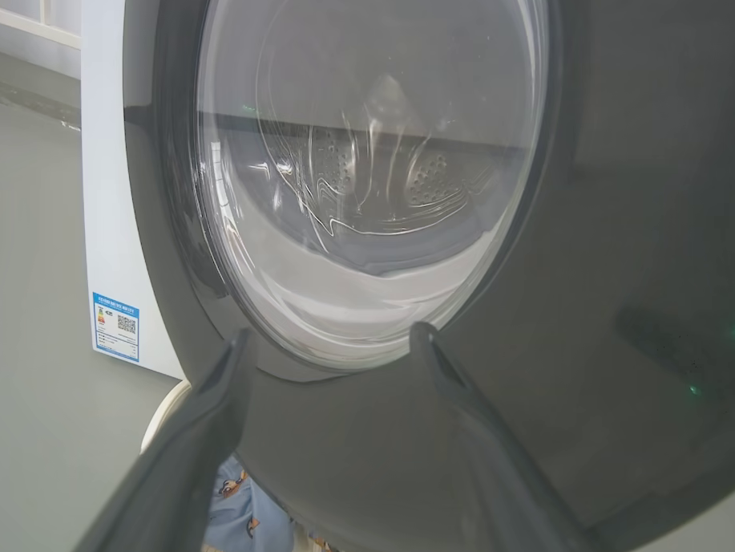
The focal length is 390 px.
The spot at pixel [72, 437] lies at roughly 0.47 m from the camera.
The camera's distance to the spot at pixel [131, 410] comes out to 0.52 m.
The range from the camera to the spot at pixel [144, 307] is 0.49 m.
